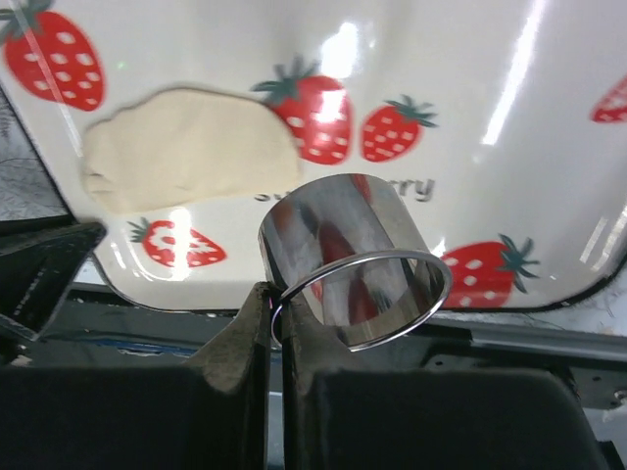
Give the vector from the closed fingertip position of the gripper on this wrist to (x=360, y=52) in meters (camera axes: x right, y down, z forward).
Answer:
(0.035, -0.109, 0.061)

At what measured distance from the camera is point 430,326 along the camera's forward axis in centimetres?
36.4

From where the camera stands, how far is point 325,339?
93 mm

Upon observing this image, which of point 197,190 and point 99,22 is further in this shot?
point 197,190

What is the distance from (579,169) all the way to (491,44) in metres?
0.098

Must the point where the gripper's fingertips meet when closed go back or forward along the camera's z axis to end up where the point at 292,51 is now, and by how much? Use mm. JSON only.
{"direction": "forward", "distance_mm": 60}

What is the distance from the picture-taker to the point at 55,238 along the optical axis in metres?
0.246

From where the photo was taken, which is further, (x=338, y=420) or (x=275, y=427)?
(x=275, y=427)

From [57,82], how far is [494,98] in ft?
0.758

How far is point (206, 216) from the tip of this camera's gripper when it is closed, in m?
0.147

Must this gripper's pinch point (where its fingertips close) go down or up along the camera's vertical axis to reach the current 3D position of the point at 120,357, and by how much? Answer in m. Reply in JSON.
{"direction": "down", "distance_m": 0.101}

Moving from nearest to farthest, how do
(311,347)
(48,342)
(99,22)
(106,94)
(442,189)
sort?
1. (311,347)
2. (99,22)
3. (106,94)
4. (442,189)
5. (48,342)

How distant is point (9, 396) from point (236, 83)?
0.689ft

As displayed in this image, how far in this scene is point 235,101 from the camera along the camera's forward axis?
0.734 feet

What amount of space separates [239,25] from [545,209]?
21.0 cm

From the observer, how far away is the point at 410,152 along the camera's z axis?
0.246 metres

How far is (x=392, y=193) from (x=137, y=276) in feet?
0.810

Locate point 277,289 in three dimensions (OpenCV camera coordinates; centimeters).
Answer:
(-1.1, 1.7, 13.2)

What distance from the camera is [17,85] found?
219mm

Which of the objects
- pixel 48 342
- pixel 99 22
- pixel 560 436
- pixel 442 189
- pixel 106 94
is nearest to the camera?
pixel 560 436

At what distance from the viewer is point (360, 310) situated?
0.160 metres

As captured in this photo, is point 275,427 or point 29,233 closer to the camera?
point 275,427

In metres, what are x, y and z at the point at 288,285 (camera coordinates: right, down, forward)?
(-0.008, 0.015, 0.130)

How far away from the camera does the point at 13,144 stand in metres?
0.246

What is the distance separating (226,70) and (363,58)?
0.227 feet

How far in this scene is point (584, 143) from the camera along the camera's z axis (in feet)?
0.794

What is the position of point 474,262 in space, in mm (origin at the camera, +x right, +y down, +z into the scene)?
(112, 20, 306)
